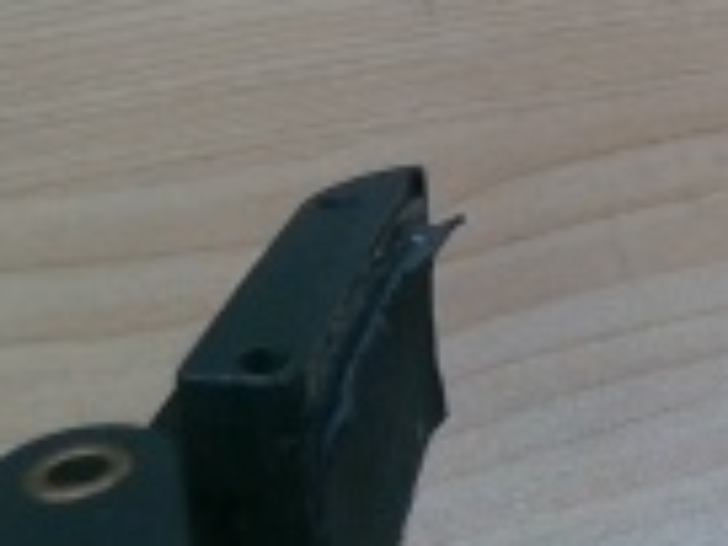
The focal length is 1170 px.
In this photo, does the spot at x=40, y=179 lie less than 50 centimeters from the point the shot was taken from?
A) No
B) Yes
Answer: B)
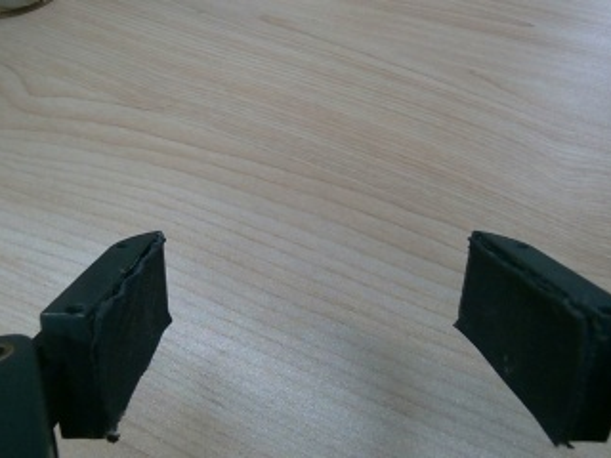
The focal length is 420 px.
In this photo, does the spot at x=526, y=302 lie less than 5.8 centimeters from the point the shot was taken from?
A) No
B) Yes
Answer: A)
